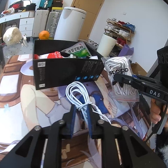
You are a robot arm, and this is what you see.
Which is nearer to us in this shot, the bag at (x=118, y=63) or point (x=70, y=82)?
The bag at (x=118, y=63).

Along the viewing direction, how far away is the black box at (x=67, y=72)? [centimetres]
15.6cm.

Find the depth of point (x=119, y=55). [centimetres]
134.8cm.

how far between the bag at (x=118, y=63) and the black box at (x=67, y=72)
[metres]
0.107m.

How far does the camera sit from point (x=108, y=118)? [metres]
0.162m.

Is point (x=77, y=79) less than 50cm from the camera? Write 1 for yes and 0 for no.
1

